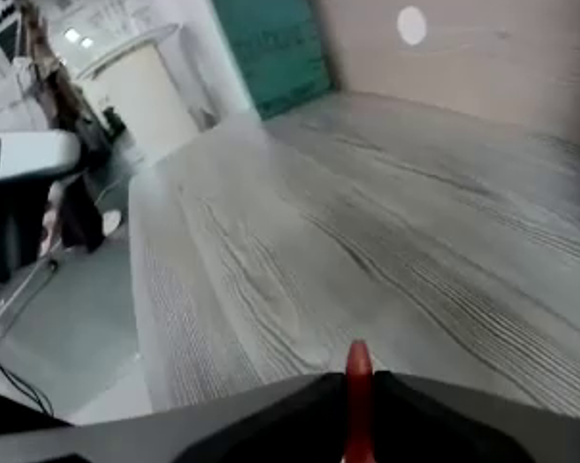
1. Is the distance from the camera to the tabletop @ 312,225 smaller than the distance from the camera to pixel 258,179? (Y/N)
Y.
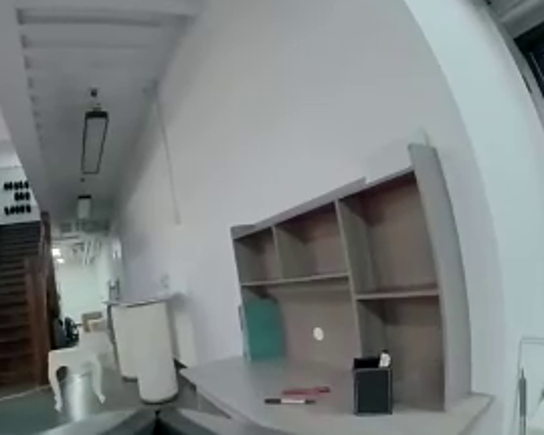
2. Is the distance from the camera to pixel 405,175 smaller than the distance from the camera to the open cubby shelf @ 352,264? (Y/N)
Y.
